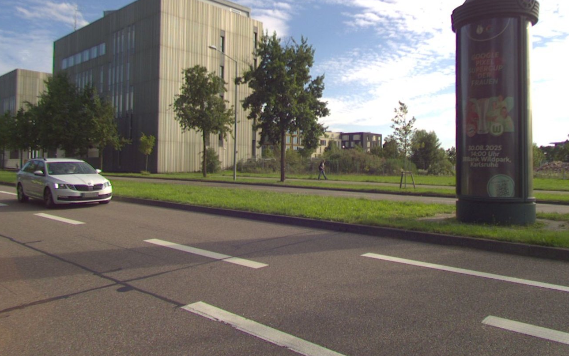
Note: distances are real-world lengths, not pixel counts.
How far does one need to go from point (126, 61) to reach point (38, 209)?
54.9 metres

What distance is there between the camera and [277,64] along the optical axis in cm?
2937

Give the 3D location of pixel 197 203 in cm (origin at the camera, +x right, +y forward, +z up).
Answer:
(-242, 1258, -68)

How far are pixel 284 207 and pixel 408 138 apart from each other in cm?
1623

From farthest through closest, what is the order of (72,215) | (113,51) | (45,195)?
(113,51) > (45,195) > (72,215)

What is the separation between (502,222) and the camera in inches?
324

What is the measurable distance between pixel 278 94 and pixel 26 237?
22228 millimetres

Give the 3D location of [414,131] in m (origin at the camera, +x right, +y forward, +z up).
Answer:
(7.27, 24.24, 2.50)

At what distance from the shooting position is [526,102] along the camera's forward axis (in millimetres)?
8147

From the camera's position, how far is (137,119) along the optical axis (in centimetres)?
6070

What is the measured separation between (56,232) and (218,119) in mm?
28273

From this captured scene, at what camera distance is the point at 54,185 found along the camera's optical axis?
13.7 meters

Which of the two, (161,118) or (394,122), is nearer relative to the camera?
(394,122)

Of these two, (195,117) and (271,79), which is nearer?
(271,79)

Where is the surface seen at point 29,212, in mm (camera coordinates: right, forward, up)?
(-6993, 12581, -905)

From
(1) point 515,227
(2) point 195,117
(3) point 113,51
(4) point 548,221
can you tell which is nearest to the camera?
(1) point 515,227

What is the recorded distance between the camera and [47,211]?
42.3 feet

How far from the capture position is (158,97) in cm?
5709

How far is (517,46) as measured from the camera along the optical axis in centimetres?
817

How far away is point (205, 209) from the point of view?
39.5ft

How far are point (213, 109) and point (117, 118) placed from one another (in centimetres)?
3166

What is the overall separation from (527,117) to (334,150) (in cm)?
6755

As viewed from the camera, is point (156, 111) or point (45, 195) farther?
point (156, 111)
